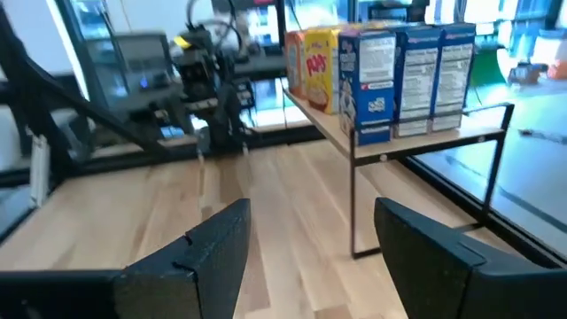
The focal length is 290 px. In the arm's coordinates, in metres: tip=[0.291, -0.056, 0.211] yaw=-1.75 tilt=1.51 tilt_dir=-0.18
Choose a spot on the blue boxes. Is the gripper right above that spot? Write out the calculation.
Blue boxes: at (407, 72)
Spot straight below the gripper: below the image
Error right in the image ~ 0.121 m
Error up in the image ~ 0.236 m
Image right, in the arm's axes = (cos(yaw), sin(yaw)) = (cos(-1.75), sin(-1.75)) = (-0.178, -0.984)
Image up, in the arm's axes = (-sin(yaw), cos(yaw)) = (0.984, -0.178)
Move = error right * image right + error up * image up = 0.121 * (-0.178, -0.984) + 0.236 * (0.984, -0.178) = (0.211, -0.161) m
Target = tip + move = (0.291, -0.056) + (0.211, -0.161) = (0.502, -0.217) m
Length of the move = sqrt(0.211**2 + (-0.161)**2) = 0.265 m
Lined up (within 0.02 m)? 0.265 >= 0.02, so no
